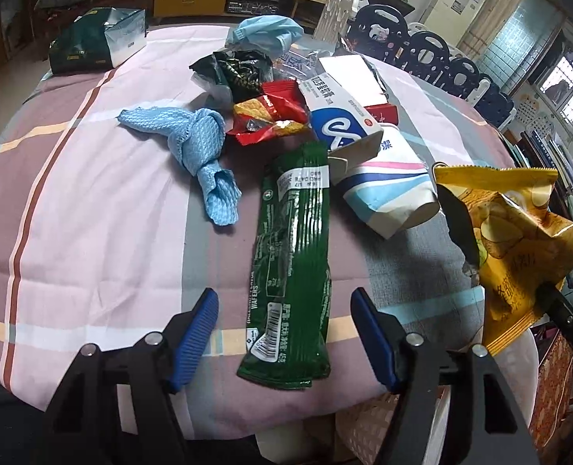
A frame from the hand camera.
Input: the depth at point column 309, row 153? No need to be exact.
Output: 136 mm from the camera.
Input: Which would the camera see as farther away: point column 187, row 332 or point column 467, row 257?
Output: point column 467, row 257
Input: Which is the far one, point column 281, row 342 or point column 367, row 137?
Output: Looks like point column 367, row 137.
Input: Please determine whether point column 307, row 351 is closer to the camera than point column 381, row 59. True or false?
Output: true
